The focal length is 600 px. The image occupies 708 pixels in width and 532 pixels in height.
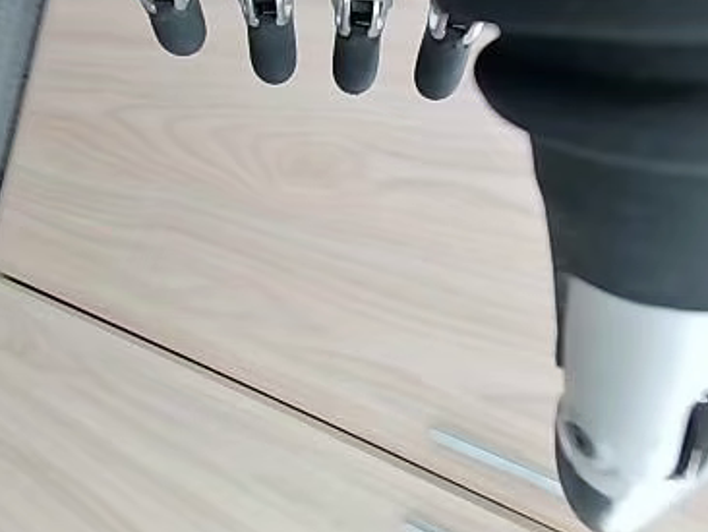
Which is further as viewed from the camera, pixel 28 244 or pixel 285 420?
pixel 28 244

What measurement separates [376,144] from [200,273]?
0.197 m

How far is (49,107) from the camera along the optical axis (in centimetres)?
64.5

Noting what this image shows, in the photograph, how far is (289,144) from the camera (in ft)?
1.605

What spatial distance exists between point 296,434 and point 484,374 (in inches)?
6.11

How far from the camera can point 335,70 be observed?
174mm

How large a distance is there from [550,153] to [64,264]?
2.083 feet

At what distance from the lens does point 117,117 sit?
0.590m

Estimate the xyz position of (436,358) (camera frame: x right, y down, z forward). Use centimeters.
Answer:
(5.5, 6.2, 42.0)

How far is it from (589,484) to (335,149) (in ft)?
1.309

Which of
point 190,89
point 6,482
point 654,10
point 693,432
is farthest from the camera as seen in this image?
point 6,482

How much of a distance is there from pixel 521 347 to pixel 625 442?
32.1 cm

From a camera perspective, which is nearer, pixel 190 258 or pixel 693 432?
pixel 693 432

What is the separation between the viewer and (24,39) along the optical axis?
685mm

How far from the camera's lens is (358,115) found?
0.459 m

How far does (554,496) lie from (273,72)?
0.312 meters

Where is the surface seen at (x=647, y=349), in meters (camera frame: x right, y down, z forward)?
(0.034, 0.009, 0.073)

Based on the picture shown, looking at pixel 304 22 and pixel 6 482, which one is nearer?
pixel 304 22

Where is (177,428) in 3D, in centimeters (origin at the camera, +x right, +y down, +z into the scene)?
(-15.4, 14.1, 52.7)

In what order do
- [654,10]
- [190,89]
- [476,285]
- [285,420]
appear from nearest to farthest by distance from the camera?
1. [654,10]
2. [476,285]
3. [285,420]
4. [190,89]

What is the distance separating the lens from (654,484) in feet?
0.279

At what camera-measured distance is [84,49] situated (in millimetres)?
624

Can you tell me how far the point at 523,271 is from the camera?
0.395 meters
